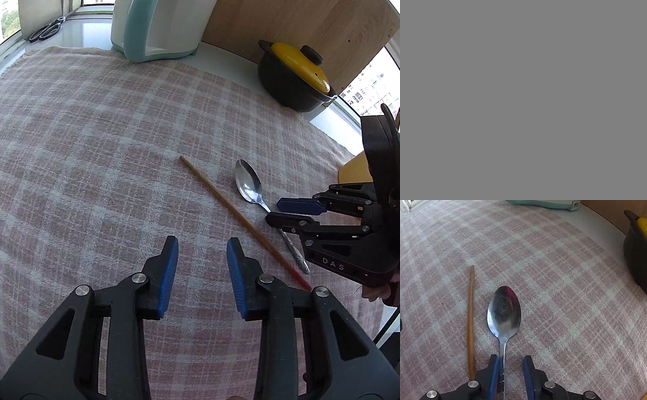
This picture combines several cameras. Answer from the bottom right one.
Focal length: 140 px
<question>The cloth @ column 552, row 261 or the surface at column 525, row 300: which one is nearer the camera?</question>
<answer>The surface at column 525, row 300 is closer to the camera.</answer>
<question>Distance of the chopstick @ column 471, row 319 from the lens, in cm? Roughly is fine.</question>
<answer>Somewhere near 13 cm.</answer>
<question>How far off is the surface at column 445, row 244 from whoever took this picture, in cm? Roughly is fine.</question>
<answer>Estimated at 19 cm.</answer>
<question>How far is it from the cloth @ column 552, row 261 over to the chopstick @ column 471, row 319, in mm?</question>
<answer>It's about 121 mm.</answer>
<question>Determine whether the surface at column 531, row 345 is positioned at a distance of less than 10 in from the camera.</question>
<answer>Yes</answer>
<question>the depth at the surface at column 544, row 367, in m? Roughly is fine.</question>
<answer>That's 0.12 m.</answer>
